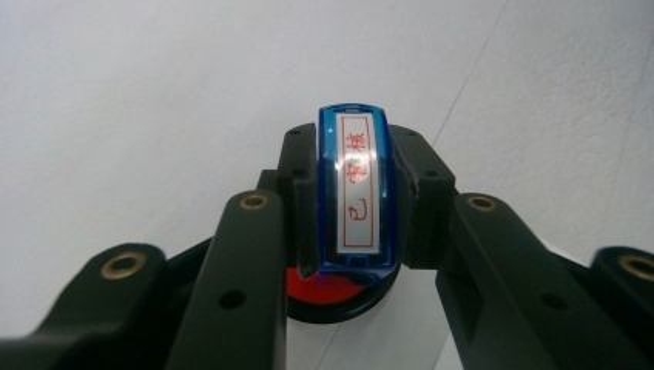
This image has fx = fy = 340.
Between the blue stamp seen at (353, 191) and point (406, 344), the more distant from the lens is point (406, 344).
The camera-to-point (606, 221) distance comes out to 16.6 cm.
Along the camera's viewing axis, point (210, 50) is 18.1 cm out.
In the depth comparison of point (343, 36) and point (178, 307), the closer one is point (178, 307).
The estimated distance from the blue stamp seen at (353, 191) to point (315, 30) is 13.4 cm.
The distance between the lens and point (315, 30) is 19.2 cm.
